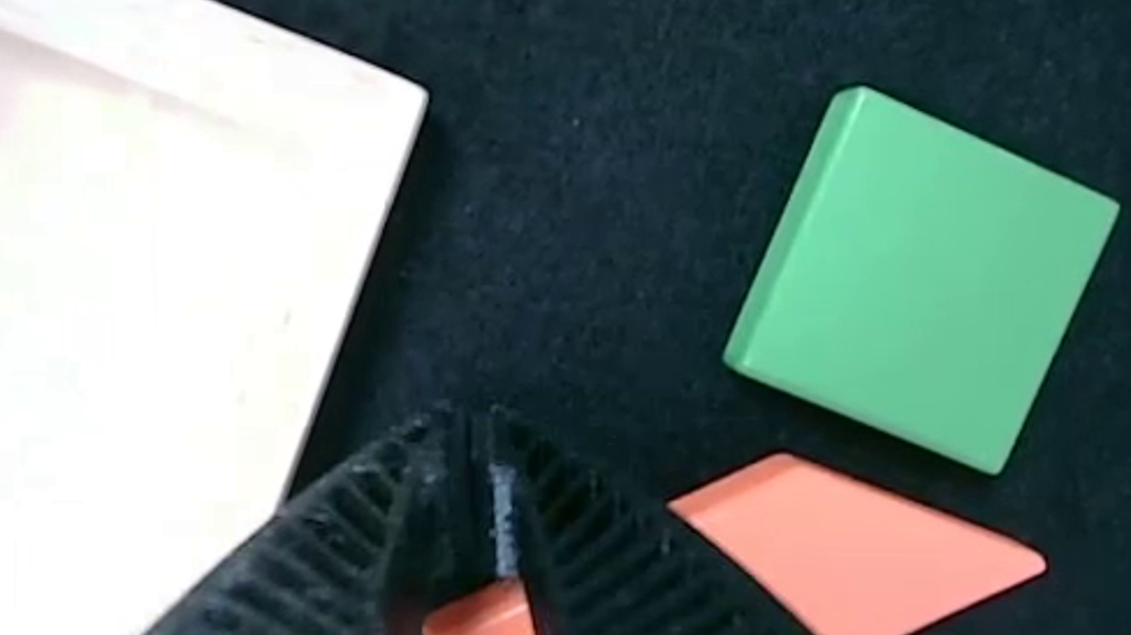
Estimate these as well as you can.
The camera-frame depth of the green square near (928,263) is 12.3 cm.
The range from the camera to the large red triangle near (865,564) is 12.6 cm.
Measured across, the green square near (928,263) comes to 3.6 cm.
